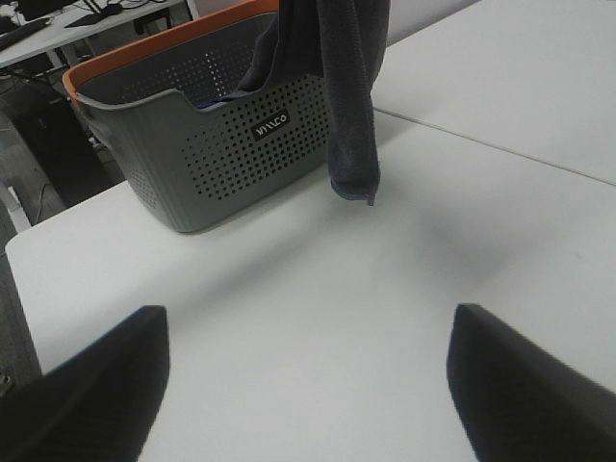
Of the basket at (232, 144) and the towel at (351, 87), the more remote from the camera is the basket.
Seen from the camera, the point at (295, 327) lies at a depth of 18.3 in.
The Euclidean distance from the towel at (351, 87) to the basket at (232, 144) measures 10.4 in.
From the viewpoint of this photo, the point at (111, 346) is 3.7 in away.
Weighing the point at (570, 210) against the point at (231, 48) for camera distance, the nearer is the point at (570, 210).
